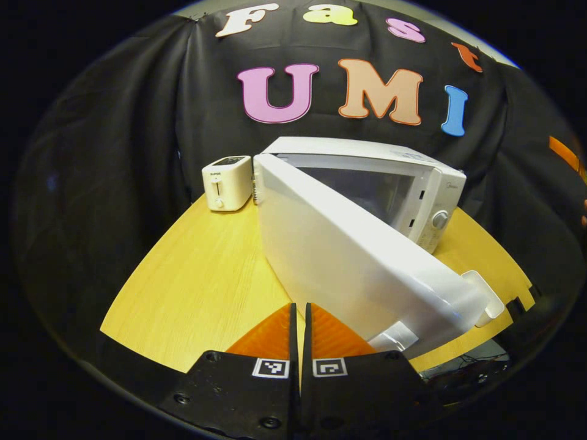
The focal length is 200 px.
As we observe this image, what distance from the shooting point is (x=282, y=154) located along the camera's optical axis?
0.306 metres

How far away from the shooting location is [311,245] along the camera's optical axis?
19.1 centimetres

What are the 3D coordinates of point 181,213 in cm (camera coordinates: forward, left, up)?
(80.6, 52.3, 3.7)

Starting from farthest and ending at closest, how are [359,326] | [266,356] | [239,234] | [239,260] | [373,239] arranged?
[239,234] > [239,260] > [359,326] > [373,239] > [266,356]

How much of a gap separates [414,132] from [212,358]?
0.894 meters

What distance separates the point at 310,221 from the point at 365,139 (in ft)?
2.140

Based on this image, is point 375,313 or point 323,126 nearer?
point 375,313

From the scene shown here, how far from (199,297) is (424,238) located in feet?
1.582

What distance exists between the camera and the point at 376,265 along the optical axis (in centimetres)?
11.4

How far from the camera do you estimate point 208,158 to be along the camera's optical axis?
0.746 meters

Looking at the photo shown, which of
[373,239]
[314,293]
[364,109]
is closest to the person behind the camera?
[373,239]

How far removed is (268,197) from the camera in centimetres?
27.2

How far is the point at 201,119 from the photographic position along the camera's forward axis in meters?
0.641

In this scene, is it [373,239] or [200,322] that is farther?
[200,322]

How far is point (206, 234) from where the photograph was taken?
503mm

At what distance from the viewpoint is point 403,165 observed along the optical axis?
30.1 centimetres

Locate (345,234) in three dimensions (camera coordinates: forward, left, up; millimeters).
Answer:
(137, -38, -12)

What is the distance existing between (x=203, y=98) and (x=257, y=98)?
0.231 metres

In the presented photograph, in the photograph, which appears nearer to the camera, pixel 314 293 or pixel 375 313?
pixel 375 313

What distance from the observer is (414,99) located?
1.708 ft

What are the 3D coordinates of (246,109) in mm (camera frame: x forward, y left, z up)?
(630, 186, 488)

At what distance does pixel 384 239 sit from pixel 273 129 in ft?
2.312

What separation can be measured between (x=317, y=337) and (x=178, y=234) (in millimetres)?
536
